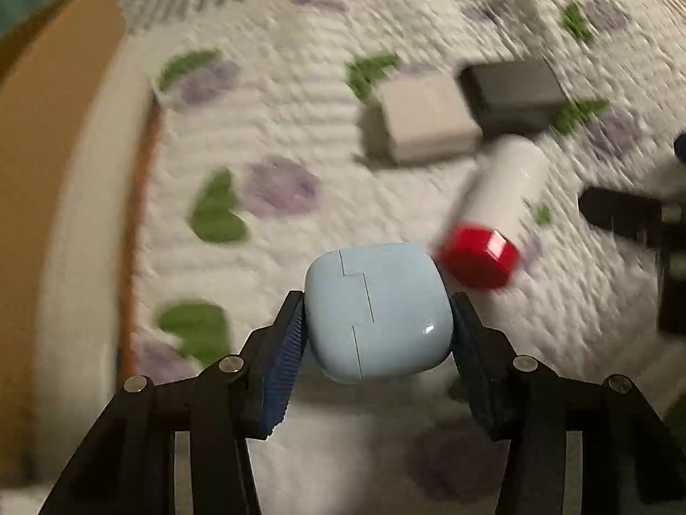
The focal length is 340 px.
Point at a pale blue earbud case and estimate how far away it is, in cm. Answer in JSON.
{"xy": [379, 318], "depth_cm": 9.7}
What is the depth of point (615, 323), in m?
0.124
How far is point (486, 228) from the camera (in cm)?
14.0
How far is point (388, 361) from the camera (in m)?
0.091
